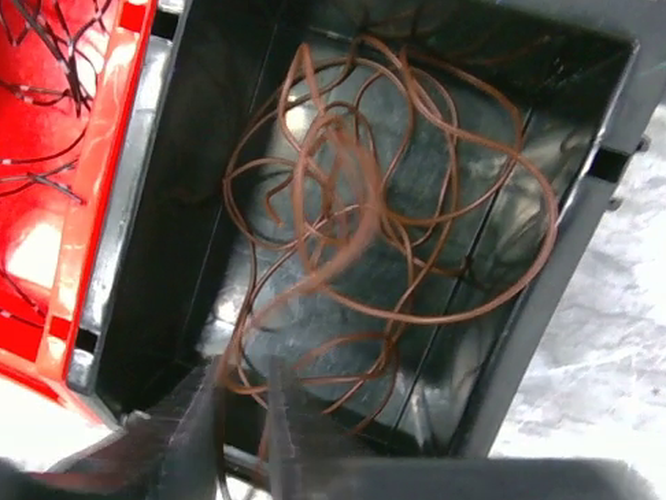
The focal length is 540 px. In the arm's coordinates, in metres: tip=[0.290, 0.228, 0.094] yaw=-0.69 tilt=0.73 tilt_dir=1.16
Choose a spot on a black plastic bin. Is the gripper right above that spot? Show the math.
Black plastic bin: at (588, 78)
Where the gripper would land: (299, 314)
Error right in the image ≈ 0.084 m
Error up in the image ≈ 0.076 m
Image right, in the arm's axes = (cos(yaw), sin(yaw)) = (cos(-0.69), sin(-0.69)) = (0.771, -0.637)
Image up, in the arm's axes = (-sin(yaw), cos(yaw)) = (0.637, 0.771)
Move = error right × image right + error up × image up = 0.084 × (0.771, -0.637) + 0.076 × (0.637, 0.771) = (0.113, 0.005) m
Target = tip + move = (0.290, 0.228) + (0.113, 0.005) = (0.403, 0.233) m
Length of the move = √(0.113² + 0.005²) = 0.113 m
Lined up (within 0.02 m)? 0.113 ≥ 0.02, so no
